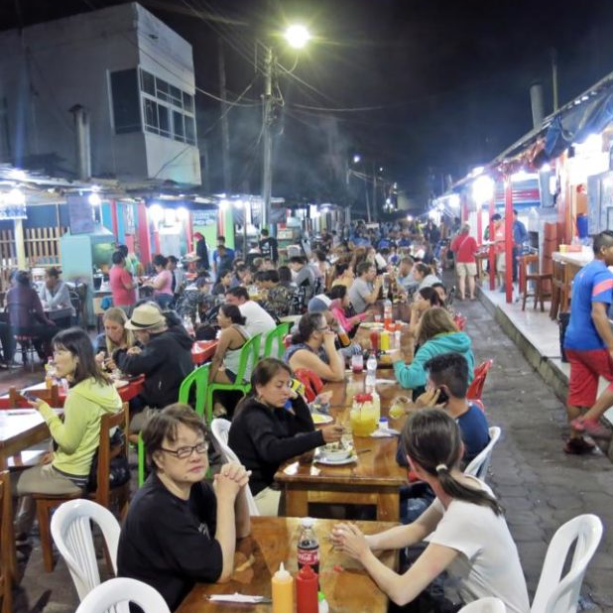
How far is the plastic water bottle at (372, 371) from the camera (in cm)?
575.0
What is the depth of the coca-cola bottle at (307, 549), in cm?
256.6
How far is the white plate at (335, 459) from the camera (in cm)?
408.6
